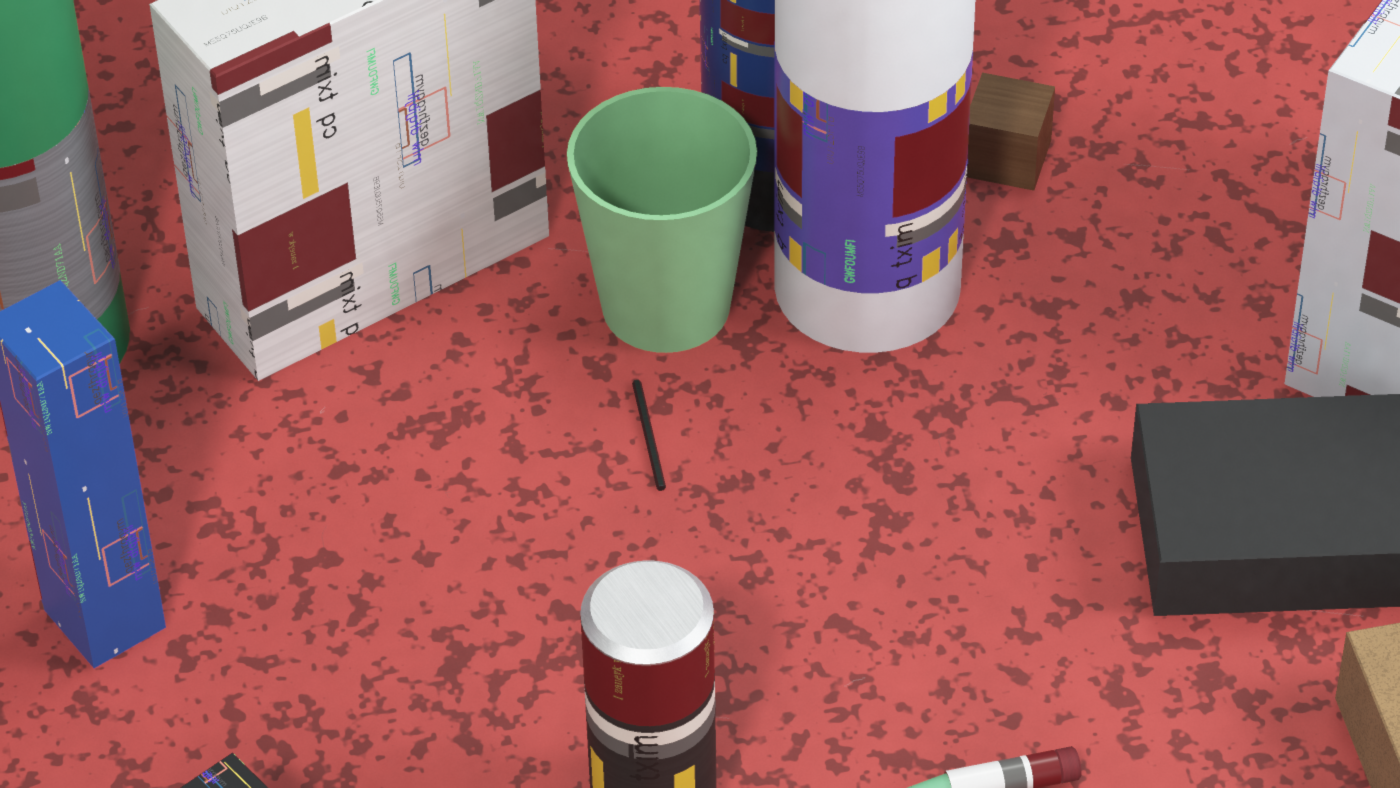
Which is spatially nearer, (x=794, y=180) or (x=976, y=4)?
(x=794, y=180)

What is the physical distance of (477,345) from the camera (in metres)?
1.88

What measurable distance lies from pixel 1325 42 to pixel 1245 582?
14.71 inches

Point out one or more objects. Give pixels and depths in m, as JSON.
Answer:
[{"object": "cup", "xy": [663, 172], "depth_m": 1.878}]

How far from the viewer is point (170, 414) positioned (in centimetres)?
185.5

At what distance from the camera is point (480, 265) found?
1.91m

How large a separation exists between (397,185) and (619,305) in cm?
11.6

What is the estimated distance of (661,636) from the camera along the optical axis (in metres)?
1.59

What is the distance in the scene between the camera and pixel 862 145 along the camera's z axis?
177.5 cm

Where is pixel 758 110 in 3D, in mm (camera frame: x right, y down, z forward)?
(27, -132, 1870)

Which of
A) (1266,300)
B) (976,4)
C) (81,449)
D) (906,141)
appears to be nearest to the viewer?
(81,449)

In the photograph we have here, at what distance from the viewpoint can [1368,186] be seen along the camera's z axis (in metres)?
1.74

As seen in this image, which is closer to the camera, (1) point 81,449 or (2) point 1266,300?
(1) point 81,449

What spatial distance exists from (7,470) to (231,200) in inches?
6.69

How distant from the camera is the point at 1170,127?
6.471 feet

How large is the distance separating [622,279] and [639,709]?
0.29 meters

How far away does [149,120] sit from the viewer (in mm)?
1985

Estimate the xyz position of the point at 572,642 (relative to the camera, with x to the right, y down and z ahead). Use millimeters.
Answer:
(-56, 109, 1762)
